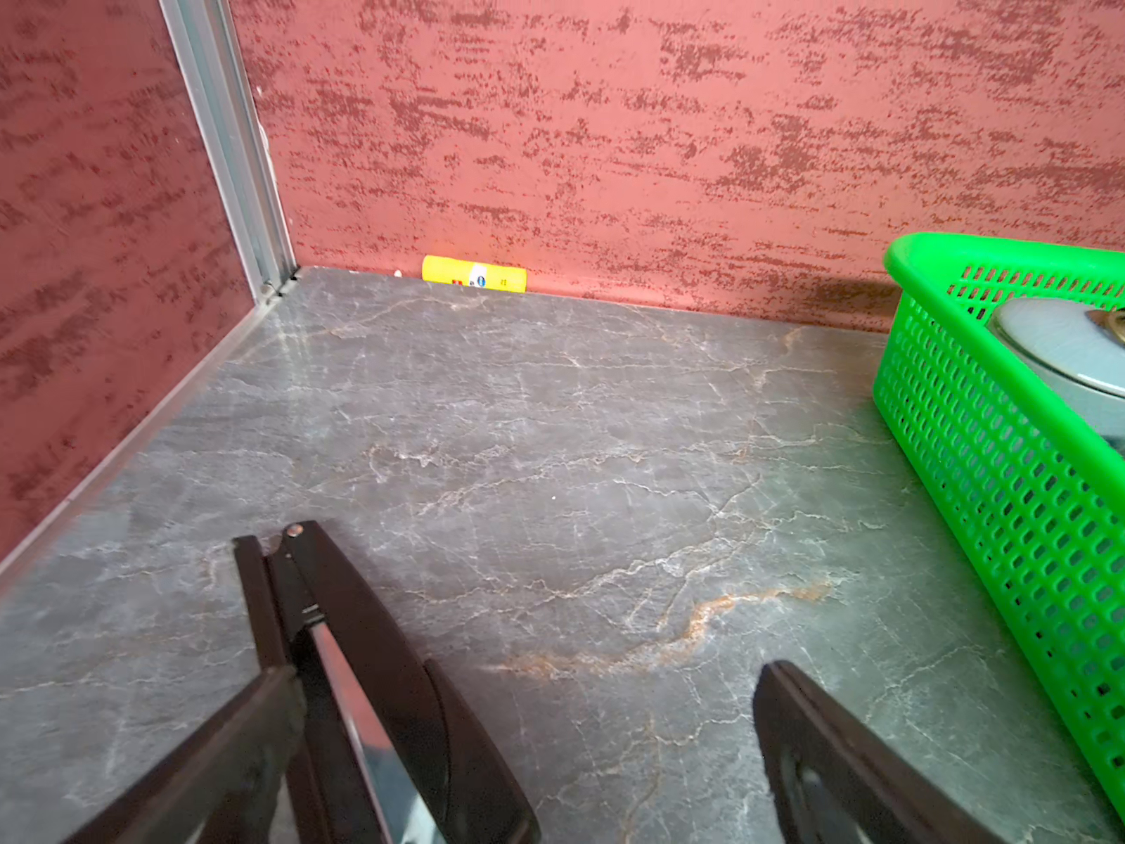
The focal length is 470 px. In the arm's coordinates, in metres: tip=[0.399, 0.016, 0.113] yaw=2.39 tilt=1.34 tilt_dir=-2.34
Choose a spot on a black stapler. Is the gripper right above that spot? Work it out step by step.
Black stapler: pixel (351, 719)
Where the gripper would land: (507, 802)
Offset right in the image ≈ -0.052 m
Offset up in the image ≈ 0.021 m
Image right, in the arm's axes = (cos(yaw), sin(yaw)) = (cos(2.39), sin(2.39)) = (-0.731, 0.683)
Image up, in the arm's axes = (-sin(yaw), cos(yaw)) = (-0.683, -0.731)
Move = offset right × image right + offset up × image up = -0.052 × (-0.731, 0.683) + 0.021 × (-0.683, -0.731) = (0.024, -0.051) m
New position = tip + move = (0.399, 0.016) + (0.024, -0.051) = (0.423, -0.035) m
Distance to move = √(0.024² + (-0.051)²) = 0.056 m
Lined up (within 0.02 m)? 0.056 ≥ 0.02, so no
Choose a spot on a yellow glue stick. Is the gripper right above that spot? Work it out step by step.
Yellow glue stick: pixel (445, 271)
Where the gripper would land: (507, 802)
Offset right in the image ≈ -0.068 m
Offset up in the image ≈ 0.380 m
Image right, in the arm's axes = (cos(yaw), sin(yaw)) = (cos(2.39), sin(2.39)) = (-0.731, 0.683)
Image up, in the arm's axes = (-sin(yaw), cos(yaw)) = (-0.683, -0.731)
Move = offset right × image right + offset up × image up = -0.068 × (-0.731, 0.683) + 0.380 × (-0.683, -0.731) = (-0.210, -0.324) m
New position = tip + move = (0.399, 0.016) + (-0.210, -0.324) = (0.189, -0.308) m
Distance to move = √((-0.210)² + (-0.324)²) = 0.386 m
Lined up (within 0.02 m)? 0.386 ≥ 0.02, so no
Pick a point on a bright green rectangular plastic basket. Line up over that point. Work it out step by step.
Bright green rectangular plastic basket: pixel (1088, 558)
Where the gripper would land: (507, 802)
Offset right in the image ≈ 0.218 m
Offset up in the image ≈ 0.066 m
Image right, in the arm's axes = (cos(yaw), sin(yaw)) = (cos(2.39), sin(2.39)) = (-0.731, 0.683)
Image up, in the arm's axes = (-sin(yaw), cos(yaw)) = (-0.683, -0.731)
Move = offset right × image right + offset up × image up = 0.218 × (-0.731, 0.683) + 0.066 × (-0.683, -0.731) = (-0.204, 0.101) m
New position = tip + move = (0.399, 0.016) + (-0.204, 0.101) = (0.195, 0.117) m
Distance to move = √((-0.204)² + 0.101²) = 0.228 m
Lined up to begin with (within 0.02 m)? 0.228 ≥ 0.02, so no
